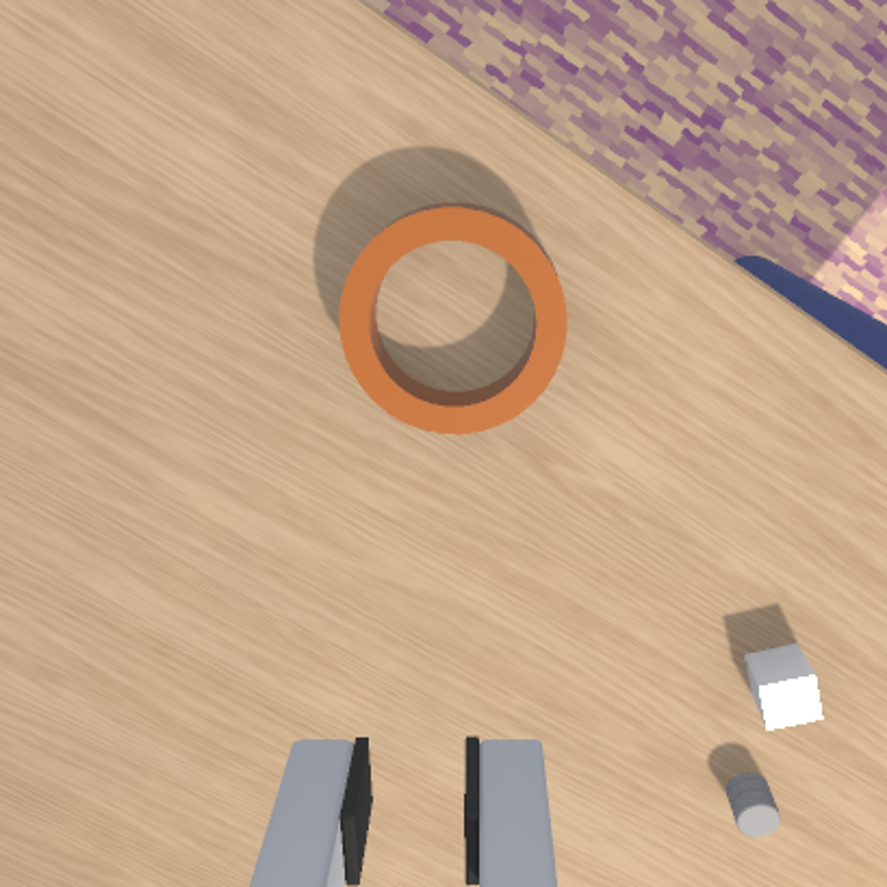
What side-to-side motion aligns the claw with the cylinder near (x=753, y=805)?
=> I'd say 16.8 cm right.
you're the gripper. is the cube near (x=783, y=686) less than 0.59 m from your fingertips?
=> yes
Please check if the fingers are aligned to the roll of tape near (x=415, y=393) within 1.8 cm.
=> no
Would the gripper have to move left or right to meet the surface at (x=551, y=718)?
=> Pretty sure it's right.
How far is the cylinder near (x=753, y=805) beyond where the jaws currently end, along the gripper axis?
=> Approximately 28.3 cm.
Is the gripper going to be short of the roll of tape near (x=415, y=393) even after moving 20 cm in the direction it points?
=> yes
